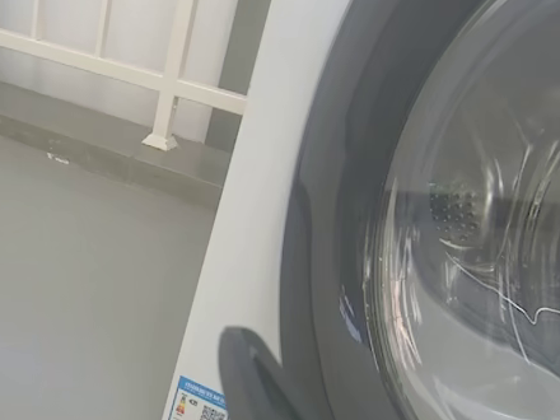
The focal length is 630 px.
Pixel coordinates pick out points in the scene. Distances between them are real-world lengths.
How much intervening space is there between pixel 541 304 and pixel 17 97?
4.299 ft

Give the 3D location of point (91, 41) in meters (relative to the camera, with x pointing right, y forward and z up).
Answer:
(-0.420, 1.384, 0.384)

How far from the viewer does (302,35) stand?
1.711 ft

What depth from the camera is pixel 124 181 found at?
1.420m

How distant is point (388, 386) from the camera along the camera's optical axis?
0.569m

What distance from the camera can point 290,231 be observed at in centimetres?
55.4

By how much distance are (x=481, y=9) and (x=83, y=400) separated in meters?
0.615

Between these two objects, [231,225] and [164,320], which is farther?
[164,320]

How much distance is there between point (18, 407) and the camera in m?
0.728

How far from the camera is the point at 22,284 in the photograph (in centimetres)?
96.8

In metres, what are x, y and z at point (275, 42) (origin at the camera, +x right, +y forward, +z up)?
(-0.005, 0.526, 0.134)

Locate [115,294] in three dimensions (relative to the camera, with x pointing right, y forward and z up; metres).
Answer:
(-0.270, 1.021, -0.141)

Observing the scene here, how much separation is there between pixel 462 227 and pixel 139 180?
3.115 ft

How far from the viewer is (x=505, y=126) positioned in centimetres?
55.4

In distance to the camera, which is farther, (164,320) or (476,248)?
(164,320)

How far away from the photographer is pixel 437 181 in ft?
1.856

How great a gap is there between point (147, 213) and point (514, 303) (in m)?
0.879

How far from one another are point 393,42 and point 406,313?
0.783 ft

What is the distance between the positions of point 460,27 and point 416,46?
3.4 cm

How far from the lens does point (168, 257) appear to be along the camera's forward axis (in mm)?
1180
